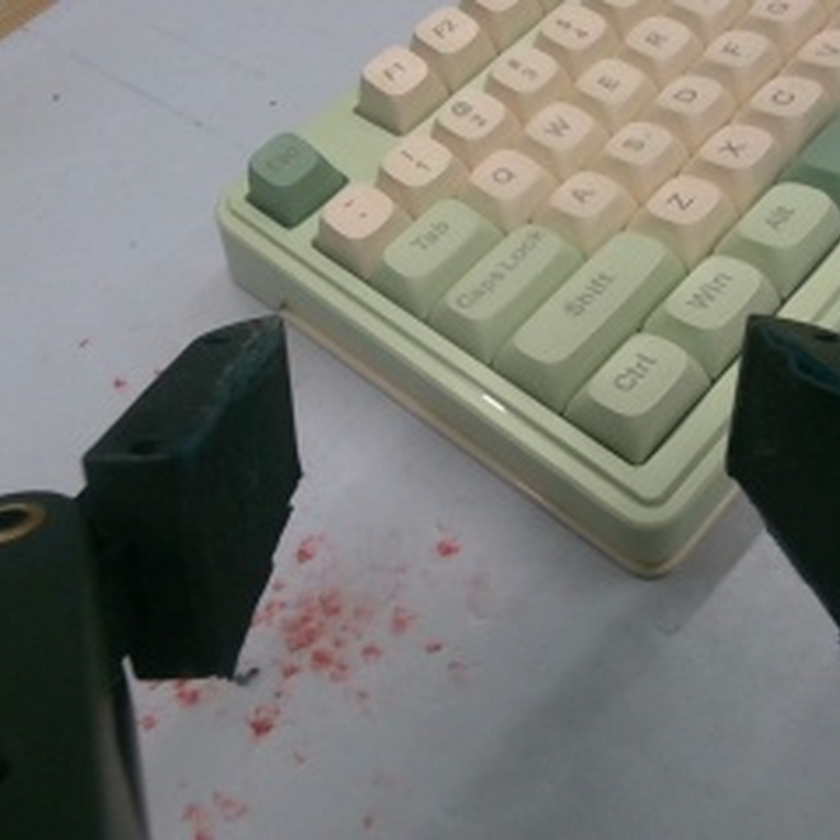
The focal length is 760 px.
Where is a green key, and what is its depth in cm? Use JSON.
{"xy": [299, 180], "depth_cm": 17.9}
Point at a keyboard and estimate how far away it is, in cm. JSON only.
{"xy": [596, 176], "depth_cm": 16.6}
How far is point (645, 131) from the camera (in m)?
0.171
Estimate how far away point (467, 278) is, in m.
0.159
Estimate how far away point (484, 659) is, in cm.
14.7
